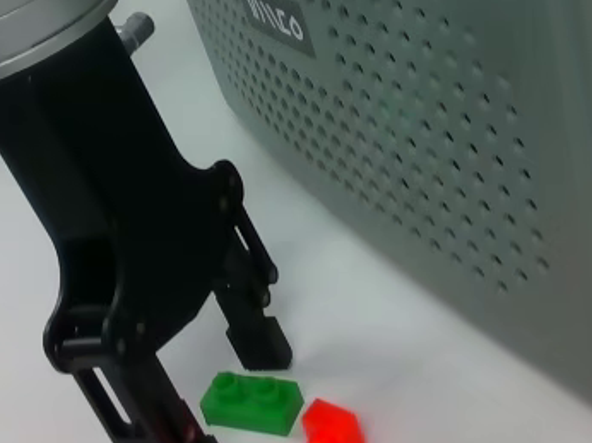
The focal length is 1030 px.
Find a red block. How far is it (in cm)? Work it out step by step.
Location: (334, 435)
Edges: (307, 434), (363, 434)
Size in the image = 363 - 307 = 56 px
Physical size ~ 1.8 cm
Depth = focal length * physical size / size in the image = 1030 * 1.8 / 56 = 33.1 cm
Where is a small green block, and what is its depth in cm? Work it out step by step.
Location: (250, 404)
Edges: (203, 395), (299, 410)
Size in the image = sqrt((299 - 203)**2 + (410 - 395)**2) = 97 px
Physical size ~ 3.5 cm
Depth = focal length * physical size / size in the image = 1030 * 3.5 / 97 = 37.2 cm
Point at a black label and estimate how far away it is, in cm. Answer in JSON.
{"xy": [274, 14], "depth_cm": 37.5}
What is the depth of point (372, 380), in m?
0.354
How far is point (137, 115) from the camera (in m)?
0.288
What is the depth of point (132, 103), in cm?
28.7
